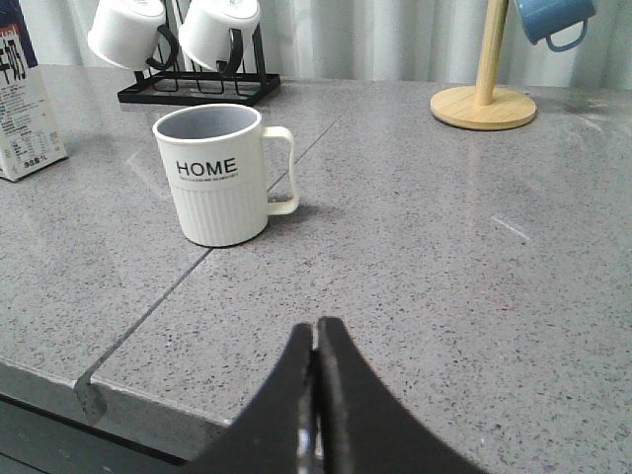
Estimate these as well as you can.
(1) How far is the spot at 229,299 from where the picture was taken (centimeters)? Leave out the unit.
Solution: 33.6
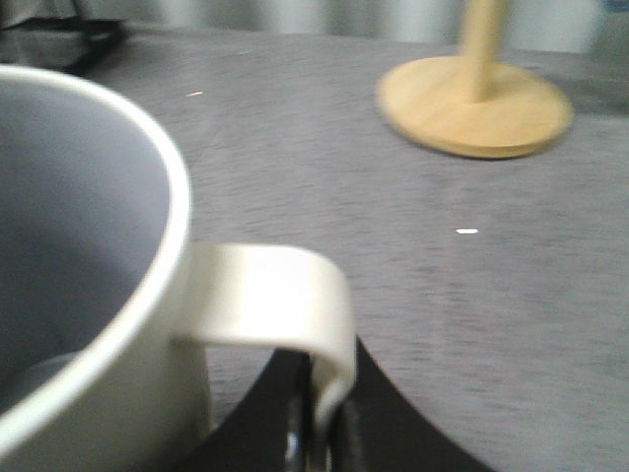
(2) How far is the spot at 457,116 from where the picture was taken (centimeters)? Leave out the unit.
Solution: 33.2
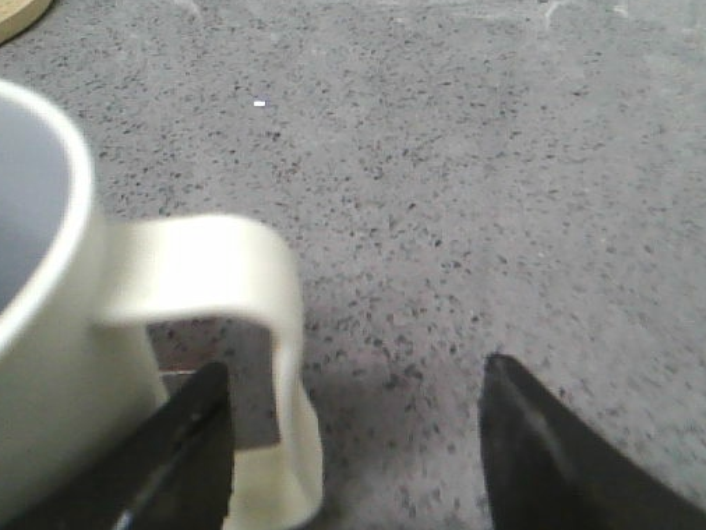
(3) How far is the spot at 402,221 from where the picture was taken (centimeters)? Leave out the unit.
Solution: 22.3
